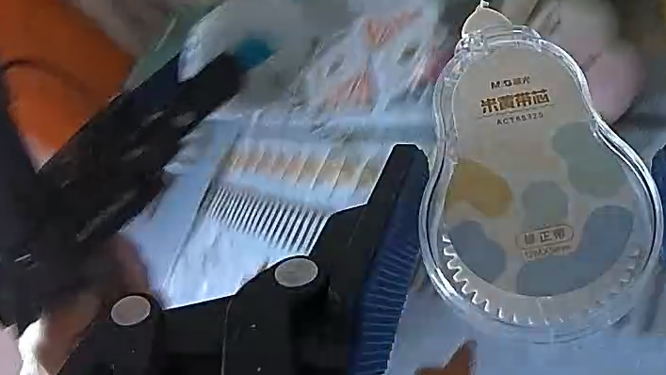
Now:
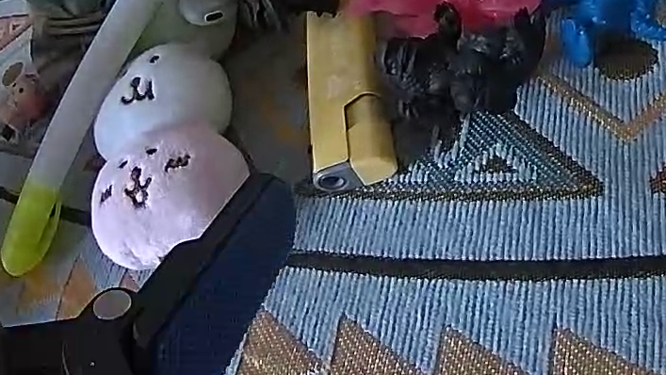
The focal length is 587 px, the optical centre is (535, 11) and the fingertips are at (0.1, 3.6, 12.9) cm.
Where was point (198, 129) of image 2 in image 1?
[599, 43]
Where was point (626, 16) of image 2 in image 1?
out of view
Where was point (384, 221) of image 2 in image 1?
out of view
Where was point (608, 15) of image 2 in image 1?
out of view
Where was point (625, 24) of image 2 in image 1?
out of view
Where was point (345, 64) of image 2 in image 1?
out of view
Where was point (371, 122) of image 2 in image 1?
out of view
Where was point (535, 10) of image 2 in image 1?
out of view
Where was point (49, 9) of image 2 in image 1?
out of view
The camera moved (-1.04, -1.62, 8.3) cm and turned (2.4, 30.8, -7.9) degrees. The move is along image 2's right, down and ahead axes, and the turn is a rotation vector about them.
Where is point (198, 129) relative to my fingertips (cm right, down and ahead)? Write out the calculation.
Same point in image 1: (599, 43)
Lens distortion: too large to triangulate
Estimated depth ≈ 15.3 cm
Right of the camera ≈ -10.1 cm
Down from the camera ≈ 3.5 cm
From the fingertips = (right, down, depth) − fingertips = (-10.1, 3.5, 15.3) − (0.1, 3.6, 12.9) = (-10.2, -0.1, 2.4) cm
Between the fingers? no
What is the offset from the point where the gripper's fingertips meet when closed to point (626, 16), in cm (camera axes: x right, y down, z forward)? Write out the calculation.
Same point in image 1: out of view, so can't triangulate
Estimated depth ≈ 17.6 cm
Right of the camera = (x − centre x) × depth ÷ focal length = (626 − 535) × 17.6 ÷ 587 = 2.7 cm
Down from the camera = (y − centre y) × depth ÷ focal length = (16 − 11) × 17.6 ÷ 587 = 0.1 cm
From the fingertips = (right, down, depth) − fingertips = (2.7, 0.1, 17.6) − (0.1, 3.6, 12.9) = (2.6, -3.5, 4.7) cm
Between the fingers? no
